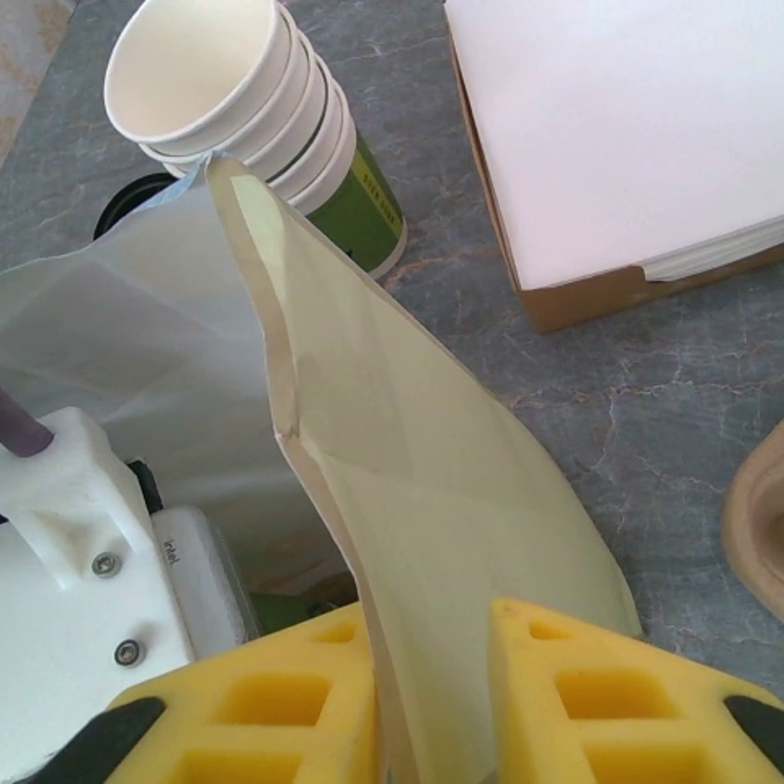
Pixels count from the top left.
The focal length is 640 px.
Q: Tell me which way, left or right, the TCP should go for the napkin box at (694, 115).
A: right
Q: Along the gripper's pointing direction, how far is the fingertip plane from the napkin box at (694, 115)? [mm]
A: approx. 274 millimeters
